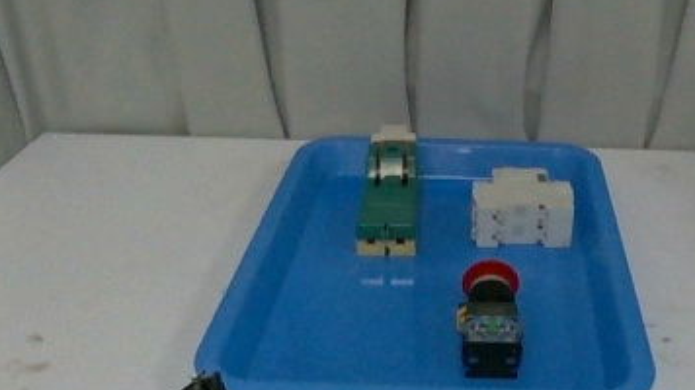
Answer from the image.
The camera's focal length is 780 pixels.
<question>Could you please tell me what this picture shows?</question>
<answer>The picture shows a few electrical-looking components resting in a shallow plastic tray on a table.</answer>
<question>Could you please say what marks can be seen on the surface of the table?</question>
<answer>It has a few faint brownish smudges.</answer>
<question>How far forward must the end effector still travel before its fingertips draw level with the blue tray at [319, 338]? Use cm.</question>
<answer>About 32.6 centimetres.</answer>
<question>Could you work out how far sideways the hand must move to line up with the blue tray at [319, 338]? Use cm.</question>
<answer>Left 10.2 centimetres.</answer>
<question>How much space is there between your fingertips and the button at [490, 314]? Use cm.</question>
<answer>About 37.8 centimetres.</answer>
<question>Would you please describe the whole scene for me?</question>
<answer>A blue tray sits on a white table, holding a green and cream device, a white boxy module and a red-topped push button with a black base. Behind the table hangs a pale, pleated covering. A small dark object just peeks in at the bottom edge of the view.</answer>
